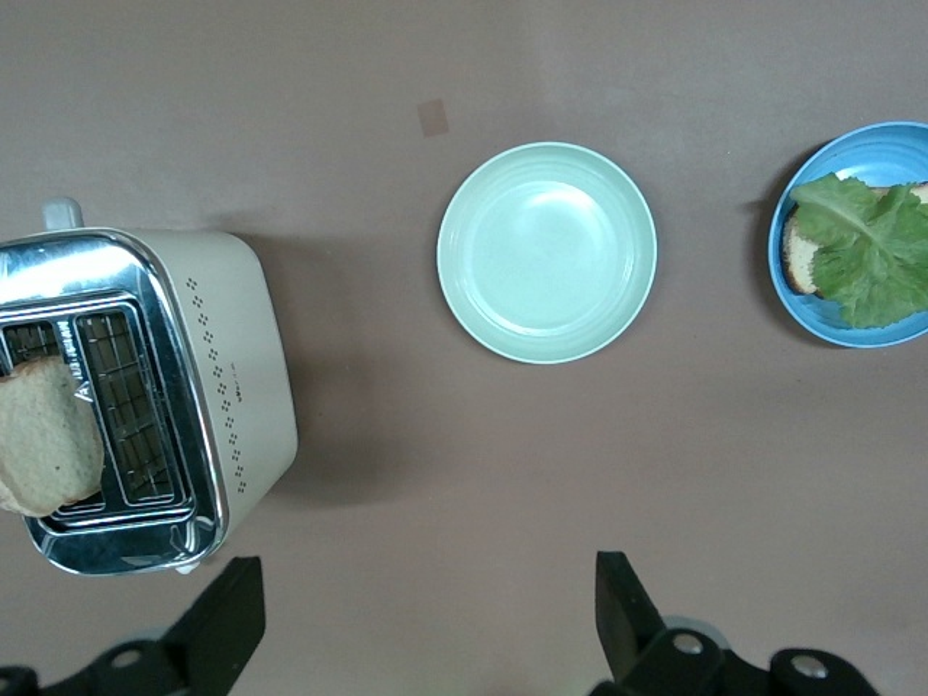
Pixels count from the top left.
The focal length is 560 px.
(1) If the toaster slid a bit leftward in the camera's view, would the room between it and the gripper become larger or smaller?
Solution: larger
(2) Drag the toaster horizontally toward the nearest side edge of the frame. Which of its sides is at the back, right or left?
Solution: right
